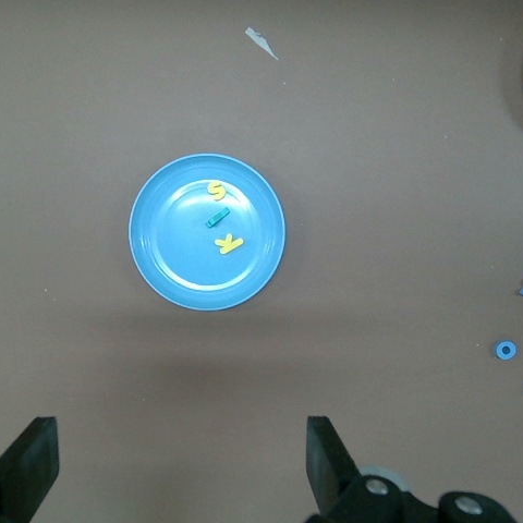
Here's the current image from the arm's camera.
To get the small white scrap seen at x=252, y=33 to the blue plate seen at x=174, y=231, which way does it have to go in the frame: down or up?
Down

Would a finger opening of 30 cm be too small for the blue plate seen at x=174, y=231? Yes or no?
No

If we moved the blue plate seen at x=174, y=231 instead of the camera, which way sideways would it need to go to be horizontally centred in the photo?
Right

